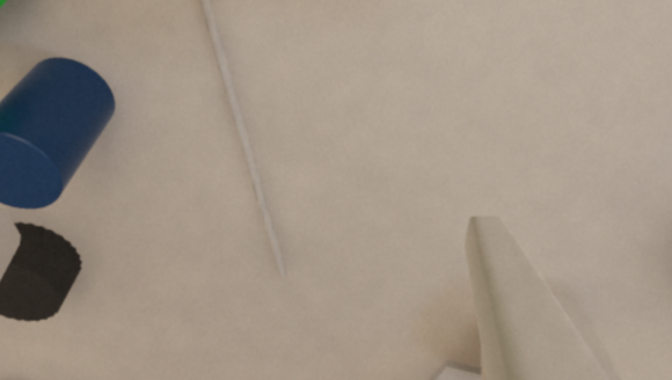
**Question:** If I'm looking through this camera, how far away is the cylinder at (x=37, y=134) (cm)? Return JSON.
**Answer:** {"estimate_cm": 18.1}

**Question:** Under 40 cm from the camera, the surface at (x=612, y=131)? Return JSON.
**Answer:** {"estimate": true}

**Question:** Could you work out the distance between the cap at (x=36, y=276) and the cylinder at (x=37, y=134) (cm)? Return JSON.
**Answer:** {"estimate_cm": 10.4}

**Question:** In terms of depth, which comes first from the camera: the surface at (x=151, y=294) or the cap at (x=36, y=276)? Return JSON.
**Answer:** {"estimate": "cap at (x=36, y=276)"}

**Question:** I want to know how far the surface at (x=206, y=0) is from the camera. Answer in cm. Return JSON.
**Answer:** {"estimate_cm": 19.0}

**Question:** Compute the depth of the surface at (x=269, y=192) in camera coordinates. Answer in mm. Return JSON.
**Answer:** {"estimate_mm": 250}

